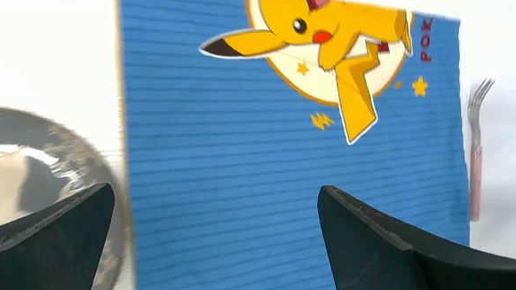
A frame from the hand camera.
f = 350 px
In which direction, left or right, would the plate located at (10, 164) travel across the frame if it were taken away from the middle? -> Left.
Splitting the image down the middle, would the left piece hold less or more of the plate located at (10, 164) than the right piece? -> More.
